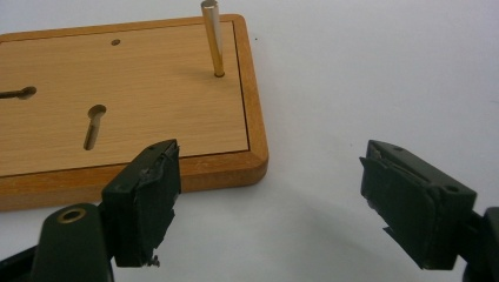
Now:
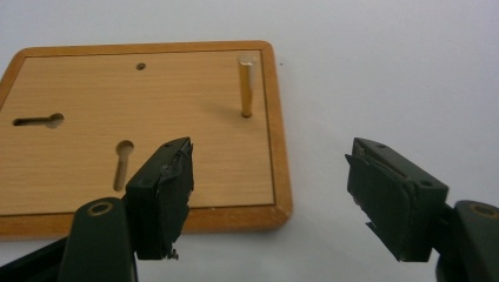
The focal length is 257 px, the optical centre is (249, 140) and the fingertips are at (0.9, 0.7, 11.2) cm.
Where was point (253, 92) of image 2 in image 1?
[225, 55]
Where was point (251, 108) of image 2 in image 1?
[223, 69]
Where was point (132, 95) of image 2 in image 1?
[106, 66]
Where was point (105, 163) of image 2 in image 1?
[76, 126]
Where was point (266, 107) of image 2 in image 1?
[239, 67]
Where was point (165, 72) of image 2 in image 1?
[139, 45]
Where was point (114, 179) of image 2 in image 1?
[85, 139]
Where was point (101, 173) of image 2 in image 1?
[72, 135]
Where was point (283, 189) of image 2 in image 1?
[257, 136]
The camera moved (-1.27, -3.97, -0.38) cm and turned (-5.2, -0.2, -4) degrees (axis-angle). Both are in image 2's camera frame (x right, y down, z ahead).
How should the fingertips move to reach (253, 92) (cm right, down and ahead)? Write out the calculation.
Same point in image 1: (225, 55)
Lens distortion: small
Corrected for the turn = (225, 55) rotated by (5.2, 0.2, 4) degrees = (232, 27)
Parallax in y = 27 − 92 = -65 px
Pixels from centre = 27 − 140 = -113 px
Depth = (focal length × move down − pixels from centre × move ahead) ÷ parallax = (257 × (-3.97) − (-113) × (-0.38)) ÷ (-65) = (-1020.29 − 42.94) ÷ (-65) = -1063.23 ÷ (-65) = 16.4 cm
Right of the camera = (x − centre x) × depth ÷ focal length = (253 − 249) × 16.4 ÷ 257 = 0.3 cm
Down from the camera = (y − centre y) × depth ÷ focal length = (92 − 140) × 16.4 ÷ 257 = -3.1 cm
Offset = (right, down, depth) − fingertips = (0.3, -3.1, 16.4) − (0.9, 0.7, 11.2) = (-0.6, -3.8, 5.2) cm
If I closed now, would that point be between the fingertips? no
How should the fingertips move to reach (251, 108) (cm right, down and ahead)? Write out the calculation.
Same point in image 1: (223, 69)
Lens distortion: small
Corrected for the turn = (223, 69) rotated by (5.2, 0.2, 4) degrees = (229, 42)
Parallax in y = 42 − 108 = -66 px
Pixels from centre = 42 − 140 = -98 px
Depth = (focal length × move down − pixels from centre × move ahead) ÷ parallax = (257 × (-3.97) − (-98) × (-0.38)) ÷ (-66) = (-1020.29 − 37.24) ÷ (-66) = -1057.53 ÷ (-66) = 16.0 cm
Right of the camera = (x − centre x) × depth ÷ focal length = (251 − 249) × 16.0 ÷ 257 = 0.1 cm
Down from the camera = (y − centre y) × depth ÷ focal length = (108 − 140) × 16.0 ÷ 257 = -2.0 cm
Offset = (right, down, depth) − fingertips = (0.1, -2.0, 16.0) − (0.9, 0.7, 11.2) = (-0.8, -2.7, 4.8) cm
If I closed now, would that point be between the fingertips? no
